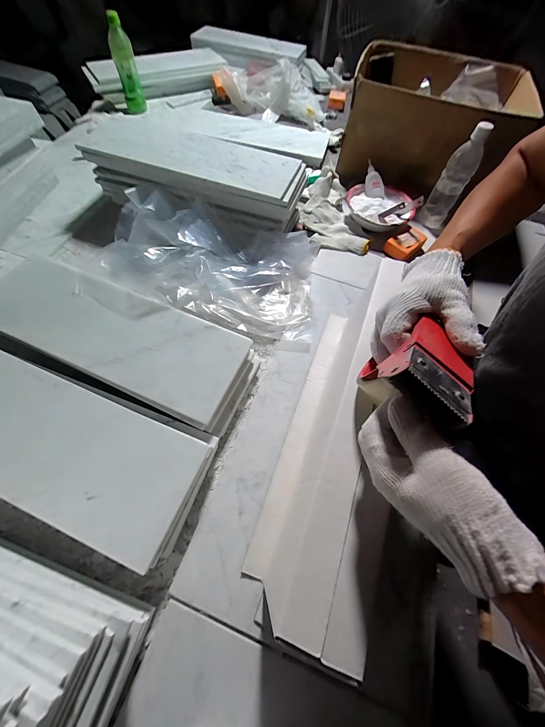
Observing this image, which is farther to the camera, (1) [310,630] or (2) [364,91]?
(2) [364,91]

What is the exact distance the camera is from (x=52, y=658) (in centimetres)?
21.8

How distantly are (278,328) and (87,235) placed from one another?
0.546 m

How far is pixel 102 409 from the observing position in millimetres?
395

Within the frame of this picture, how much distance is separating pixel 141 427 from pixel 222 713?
33.9 centimetres

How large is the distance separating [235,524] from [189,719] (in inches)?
7.48

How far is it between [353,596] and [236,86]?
130.5cm

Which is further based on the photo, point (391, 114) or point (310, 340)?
point (391, 114)

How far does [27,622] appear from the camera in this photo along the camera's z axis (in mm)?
233

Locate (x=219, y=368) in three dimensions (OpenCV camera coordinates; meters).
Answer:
(-0.083, 0.009, 0.429)

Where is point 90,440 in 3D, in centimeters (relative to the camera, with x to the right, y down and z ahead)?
(-25.1, 10.6, 37.5)

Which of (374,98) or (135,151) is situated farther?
(374,98)

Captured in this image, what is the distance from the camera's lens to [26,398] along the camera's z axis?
0.392 m

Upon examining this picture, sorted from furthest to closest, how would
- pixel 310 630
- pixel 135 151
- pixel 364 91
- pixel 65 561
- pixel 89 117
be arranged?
pixel 89 117 > pixel 364 91 > pixel 135 151 > pixel 65 561 > pixel 310 630

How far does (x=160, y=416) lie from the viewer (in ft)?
1.368

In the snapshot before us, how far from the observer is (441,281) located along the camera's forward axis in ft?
0.865

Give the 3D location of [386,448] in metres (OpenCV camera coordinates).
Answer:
(0.087, 0.065, 0.208)

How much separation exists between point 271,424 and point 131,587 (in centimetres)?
28.6

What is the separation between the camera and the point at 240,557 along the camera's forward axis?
36.9 cm

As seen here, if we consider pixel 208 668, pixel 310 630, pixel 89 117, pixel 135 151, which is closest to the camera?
pixel 310 630

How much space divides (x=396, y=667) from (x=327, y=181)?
3.096 feet

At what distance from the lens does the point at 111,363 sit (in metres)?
0.423

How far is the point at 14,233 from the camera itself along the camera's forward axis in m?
0.629
